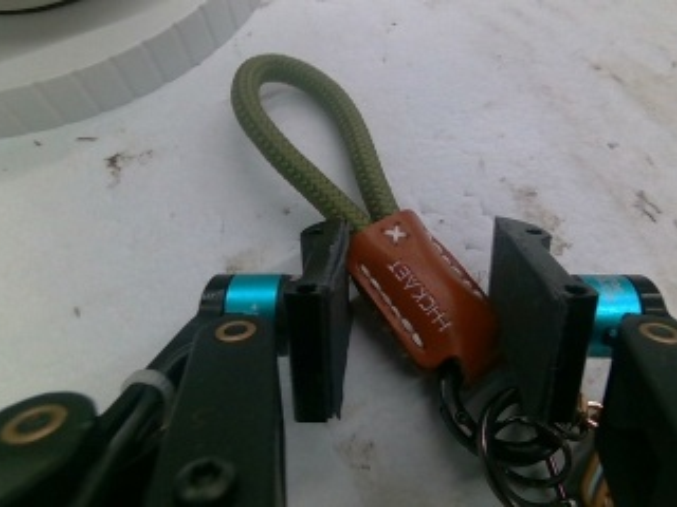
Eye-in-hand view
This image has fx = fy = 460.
1. How far off is pixel [447, 326] from whoever took this picture? [centimetres] Just the number.
9.5
2. what depth is pixel [483, 463] at
[centimetres] Just the number.
9.1
3. What is the distance between the camera and pixel [481, 155]? [centimetres] Just the number.
12.7
4. Quick one: pixel [316, 45] or pixel [11, 220], which is farther out from the camera?
pixel [316, 45]
